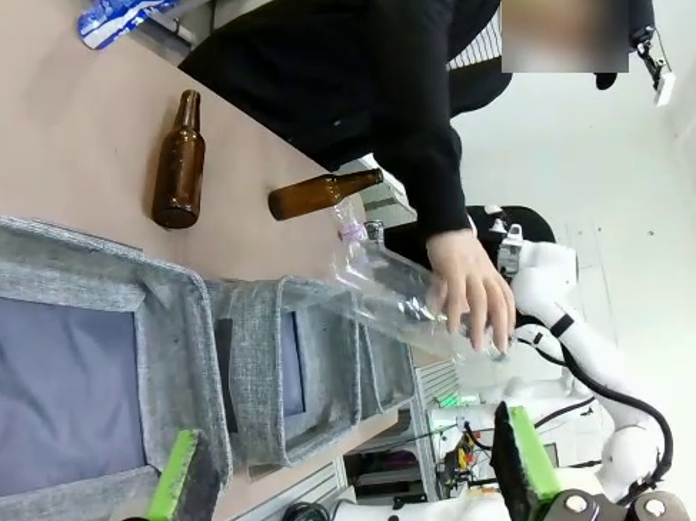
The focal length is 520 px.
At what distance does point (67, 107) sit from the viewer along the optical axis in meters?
0.460

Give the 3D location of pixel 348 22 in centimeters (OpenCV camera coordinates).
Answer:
(0.2, -40.1, 80.9)

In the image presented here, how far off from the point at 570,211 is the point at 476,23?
278.5 cm

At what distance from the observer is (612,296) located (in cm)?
317.0

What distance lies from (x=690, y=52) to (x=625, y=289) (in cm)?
160.8

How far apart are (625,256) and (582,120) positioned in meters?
0.966

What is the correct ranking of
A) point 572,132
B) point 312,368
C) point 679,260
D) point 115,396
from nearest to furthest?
1. point 115,396
2. point 312,368
3. point 679,260
4. point 572,132

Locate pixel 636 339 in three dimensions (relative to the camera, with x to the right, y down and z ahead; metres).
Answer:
(1.941, 0.498, 3.084)

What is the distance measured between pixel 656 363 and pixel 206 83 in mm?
3314

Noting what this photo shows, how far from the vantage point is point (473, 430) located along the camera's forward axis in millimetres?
2045

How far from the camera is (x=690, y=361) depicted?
2.907 metres

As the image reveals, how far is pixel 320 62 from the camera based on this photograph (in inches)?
33.86

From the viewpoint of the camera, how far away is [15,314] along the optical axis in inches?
13.89

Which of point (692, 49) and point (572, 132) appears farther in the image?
point (572, 132)

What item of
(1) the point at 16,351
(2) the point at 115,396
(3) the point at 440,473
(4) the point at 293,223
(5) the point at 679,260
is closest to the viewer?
(1) the point at 16,351

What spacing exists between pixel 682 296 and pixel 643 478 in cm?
274.2

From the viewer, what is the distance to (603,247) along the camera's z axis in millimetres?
3210

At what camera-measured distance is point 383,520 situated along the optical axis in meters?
0.990

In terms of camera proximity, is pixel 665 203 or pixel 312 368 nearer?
pixel 312 368

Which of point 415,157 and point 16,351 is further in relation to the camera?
point 415,157

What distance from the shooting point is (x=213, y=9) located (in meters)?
2.596

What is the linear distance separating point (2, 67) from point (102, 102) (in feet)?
0.457

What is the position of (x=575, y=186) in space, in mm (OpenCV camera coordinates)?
(1553, -523, 3304)
